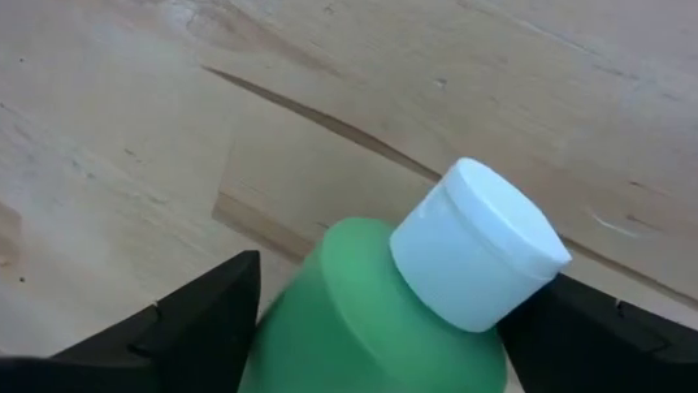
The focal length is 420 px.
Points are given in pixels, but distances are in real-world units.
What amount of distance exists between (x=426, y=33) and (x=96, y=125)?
0.111 metres

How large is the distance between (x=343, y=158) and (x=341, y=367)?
57 mm

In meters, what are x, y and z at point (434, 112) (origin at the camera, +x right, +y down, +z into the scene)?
(0.021, -0.021, 0.104)

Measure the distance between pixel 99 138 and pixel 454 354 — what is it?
130 millimetres

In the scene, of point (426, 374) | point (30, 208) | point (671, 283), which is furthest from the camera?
point (30, 208)

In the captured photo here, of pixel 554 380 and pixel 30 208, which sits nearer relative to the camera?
pixel 554 380

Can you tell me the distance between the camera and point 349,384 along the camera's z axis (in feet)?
0.255

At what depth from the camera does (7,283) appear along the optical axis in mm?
185

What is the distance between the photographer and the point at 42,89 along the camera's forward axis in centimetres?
14.1

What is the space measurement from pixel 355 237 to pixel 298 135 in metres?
0.040

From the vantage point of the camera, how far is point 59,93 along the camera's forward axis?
140 mm

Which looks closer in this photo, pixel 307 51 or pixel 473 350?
pixel 473 350

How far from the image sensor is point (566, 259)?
3.08 inches

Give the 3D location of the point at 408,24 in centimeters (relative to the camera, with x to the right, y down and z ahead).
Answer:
(1.4, -4.0, 9.9)

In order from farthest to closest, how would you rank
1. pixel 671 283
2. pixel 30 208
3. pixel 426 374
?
pixel 30 208 > pixel 671 283 > pixel 426 374

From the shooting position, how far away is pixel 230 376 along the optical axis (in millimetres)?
82

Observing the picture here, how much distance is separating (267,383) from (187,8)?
0.099 meters

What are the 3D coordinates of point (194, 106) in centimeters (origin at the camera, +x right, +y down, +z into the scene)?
(-4.6, -2.7, 12.5)

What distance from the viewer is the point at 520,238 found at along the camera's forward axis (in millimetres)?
73

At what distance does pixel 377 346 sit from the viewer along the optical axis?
0.075 meters

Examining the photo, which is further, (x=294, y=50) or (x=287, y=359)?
(x=294, y=50)

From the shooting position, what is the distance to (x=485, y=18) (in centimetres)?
9.4

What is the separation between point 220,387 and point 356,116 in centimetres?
7.0
